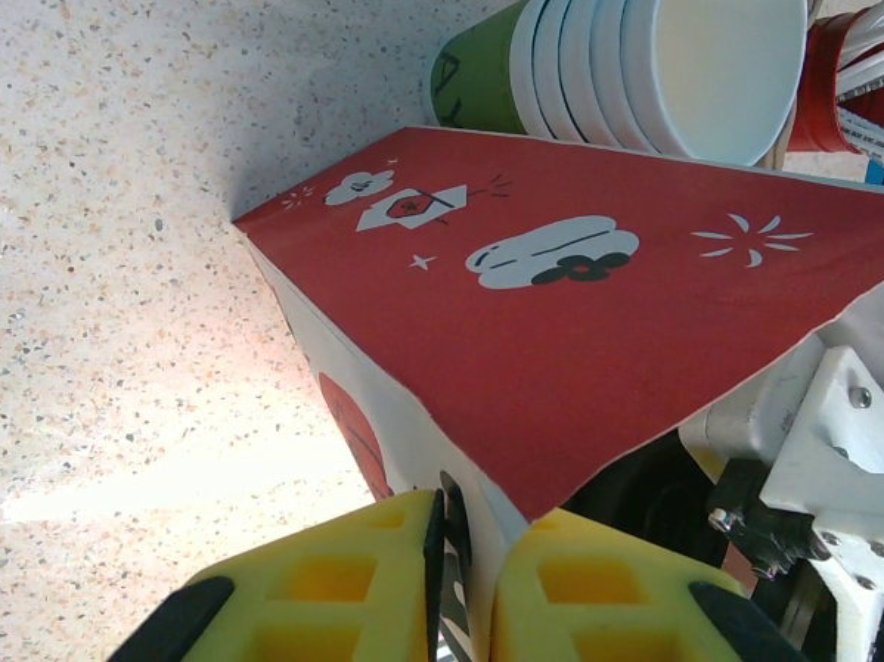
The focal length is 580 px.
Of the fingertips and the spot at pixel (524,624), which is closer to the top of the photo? The fingertips are closer to the top edge than the spot at pixel (524,624).
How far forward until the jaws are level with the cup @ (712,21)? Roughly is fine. The gripper's remaining advance to be level with the cup @ (712,21) is 17 cm.
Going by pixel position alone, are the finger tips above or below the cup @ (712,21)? The finger tips appear below the cup @ (712,21) in the frame.
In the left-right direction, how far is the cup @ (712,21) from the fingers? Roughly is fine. The arm's lateral step to align the jaws with the cup @ (712,21) is 9 cm to the right.
